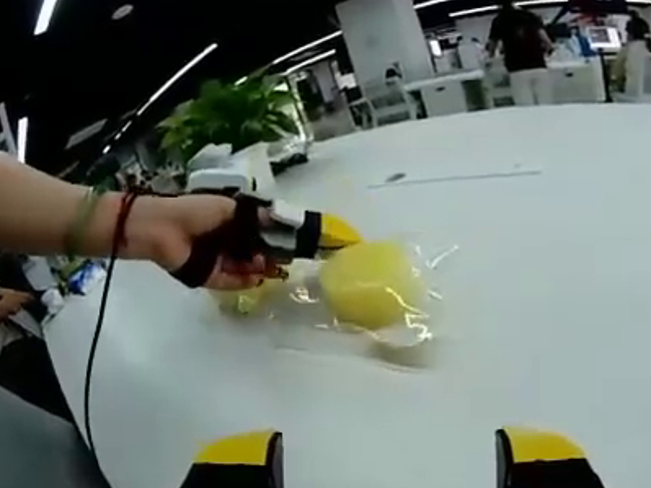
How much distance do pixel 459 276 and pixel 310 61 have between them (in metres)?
6.038

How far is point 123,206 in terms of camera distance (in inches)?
10.46

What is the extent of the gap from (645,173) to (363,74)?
558.5 cm

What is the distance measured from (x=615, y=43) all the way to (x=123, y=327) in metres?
3.784

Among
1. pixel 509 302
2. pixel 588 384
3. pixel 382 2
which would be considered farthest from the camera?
pixel 382 2

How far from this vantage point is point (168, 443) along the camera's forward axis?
23.9cm

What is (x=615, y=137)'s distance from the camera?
0.448m

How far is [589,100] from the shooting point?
2122 mm

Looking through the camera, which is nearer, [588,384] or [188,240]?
[588,384]

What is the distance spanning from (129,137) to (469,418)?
6.737m

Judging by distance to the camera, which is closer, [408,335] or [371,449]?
[371,449]

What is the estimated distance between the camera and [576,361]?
0.161 m

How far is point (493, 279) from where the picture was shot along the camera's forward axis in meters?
0.264

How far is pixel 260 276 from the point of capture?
0.348 m

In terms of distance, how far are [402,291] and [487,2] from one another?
6684mm

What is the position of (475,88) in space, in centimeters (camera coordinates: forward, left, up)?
(284.6, -135.2, 153.3)

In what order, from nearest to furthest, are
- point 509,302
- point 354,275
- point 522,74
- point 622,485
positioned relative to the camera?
point 622,485 → point 509,302 → point 354,275 → point 522,74

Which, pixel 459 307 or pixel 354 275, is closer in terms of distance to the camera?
pixel 459 307

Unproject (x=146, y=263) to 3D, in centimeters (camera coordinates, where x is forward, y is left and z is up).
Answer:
(81.9, 47.4, -3.8)

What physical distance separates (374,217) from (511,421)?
1.151ft

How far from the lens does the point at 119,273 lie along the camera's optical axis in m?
0.883

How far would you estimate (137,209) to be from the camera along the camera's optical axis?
271 millimetres

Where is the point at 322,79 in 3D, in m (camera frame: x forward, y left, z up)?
(5.456, 0.156, 2.824)
